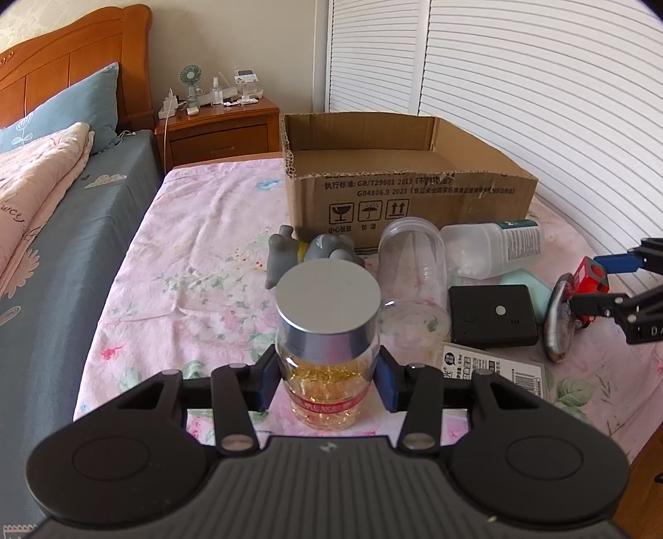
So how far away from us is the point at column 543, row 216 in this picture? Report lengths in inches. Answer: I'd say 13.7 in.
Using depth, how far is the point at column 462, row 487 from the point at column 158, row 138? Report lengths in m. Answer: It's about 1.210 m.
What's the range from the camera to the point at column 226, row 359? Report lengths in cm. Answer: Close to 19.3 cm.
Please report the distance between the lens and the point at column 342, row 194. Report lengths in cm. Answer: Depth: 23.3 cm.
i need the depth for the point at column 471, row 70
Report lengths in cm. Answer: 54.2 cm or so.
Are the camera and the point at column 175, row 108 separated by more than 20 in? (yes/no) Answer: yes
